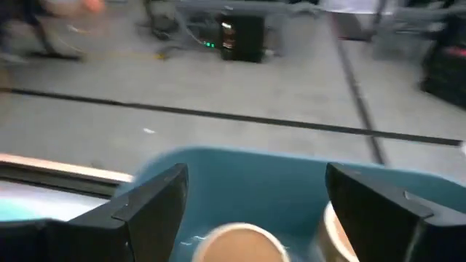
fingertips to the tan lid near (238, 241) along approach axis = 25 mm
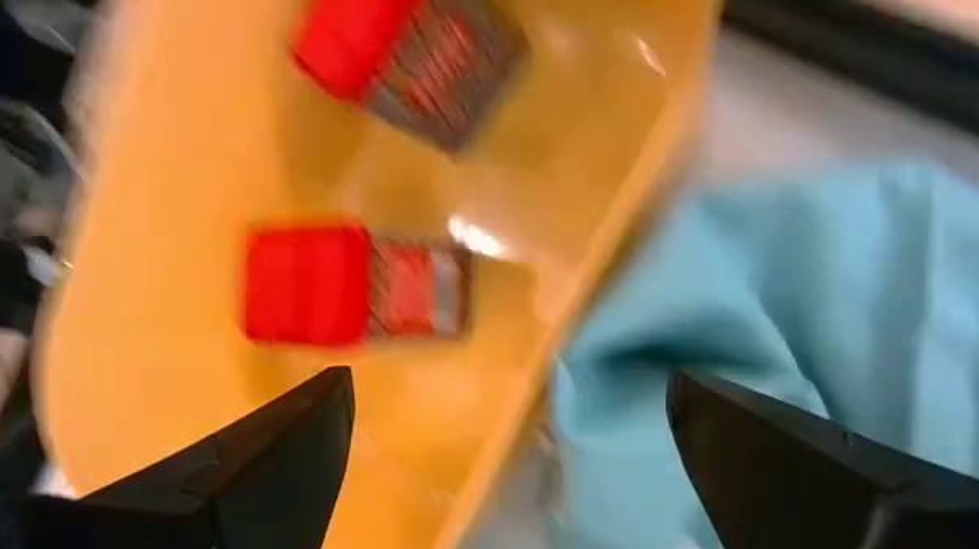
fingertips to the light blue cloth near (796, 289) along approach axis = 49 mm
